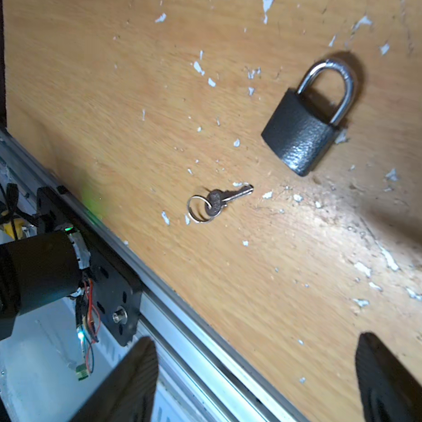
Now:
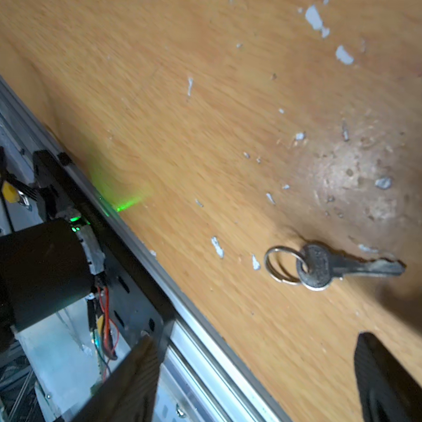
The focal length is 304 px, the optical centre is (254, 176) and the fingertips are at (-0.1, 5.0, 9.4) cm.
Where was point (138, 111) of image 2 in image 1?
[113, 138]
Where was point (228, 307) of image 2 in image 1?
[177, 263]
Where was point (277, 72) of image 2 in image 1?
[185, 97]
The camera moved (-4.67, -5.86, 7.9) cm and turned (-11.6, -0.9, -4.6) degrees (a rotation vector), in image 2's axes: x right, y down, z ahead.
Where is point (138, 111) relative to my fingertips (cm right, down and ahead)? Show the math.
In image 1: (113, 138)
Lens distortion: small
Without the rotation = (113, 138) rotated by (11.6, 0.9, 4.6) degrees = (118, 62)
Disparity in y = 62 - 111 = -49 px
Pixels from centre = 62 - 176 = -114 px
Depth = (focal length * move down - pixels from centre * move ahead) / disparity = (304 * (-5.86) - (-114) * 7.9) / (-49) = (-1781.44 - (-900.6)) / (-49) = -880.84 / (-49) = 18.0 cm
Right of the camera: about -6.8 cm
Down from the camera: about -3.6 cm
From the fingertips = (right, down, depth) - fingertips = (-6.8, -3.6, 18.0) - (-0.1, 5.0, 9.4) = (-6.7, -8.6, 8.6) cm
If I closed now, would that point be between the fingertips? no
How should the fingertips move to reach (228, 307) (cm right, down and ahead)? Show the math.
In image 1: (177, 263)
Lens distortion: small
Without the rotation = (177, 263) rotated by (11.6, 0.9, 4.6) degrees = (181, 193)
Disparity in y = 193 - 307 = -114 px
Pixels from centre = 193 - 176 = 17 px
Depth = (focal length * move down - pixels from centre * move ahead) / disparity = (304 * (-5.86) - 17 * 7.9) / (-114) = (-1781.44 - 134.3) / (-114) = -1915.74 / (-114) = 16.8 cm
Right of the camera: about -1.4 cm
Down from the camera: about 6.7 cm
From the fingertips = (right, down, depth) - fingertips = (-1.4, 6.7, 16.8) - (-0.1, 5.0, 9.4) = (-1.3, 1.7, 7.4) cm
If I closed now, would that point be between the fingertips? no
